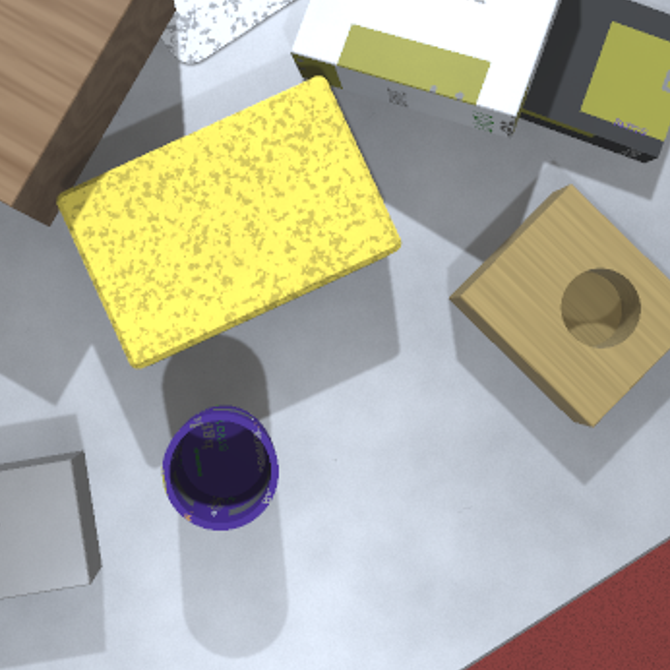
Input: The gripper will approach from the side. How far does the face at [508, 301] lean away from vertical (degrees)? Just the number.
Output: 90
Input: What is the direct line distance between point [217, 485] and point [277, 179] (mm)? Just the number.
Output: 123
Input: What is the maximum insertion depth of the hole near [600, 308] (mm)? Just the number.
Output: 18
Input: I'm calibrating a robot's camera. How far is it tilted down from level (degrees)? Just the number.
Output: 85
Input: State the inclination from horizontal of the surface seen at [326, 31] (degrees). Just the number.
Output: 13
